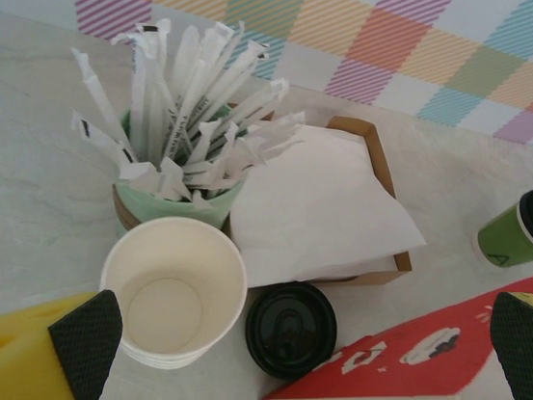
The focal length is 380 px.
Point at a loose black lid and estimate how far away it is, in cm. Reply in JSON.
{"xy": [291, 328], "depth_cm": 38.1}
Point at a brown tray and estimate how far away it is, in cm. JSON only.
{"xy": [382, 165], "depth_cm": 50.3}
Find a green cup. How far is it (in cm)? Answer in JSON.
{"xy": [144, 201], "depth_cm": 26.8}
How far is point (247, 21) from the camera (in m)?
0.491
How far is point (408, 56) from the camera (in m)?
0.550
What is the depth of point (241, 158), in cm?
22.5
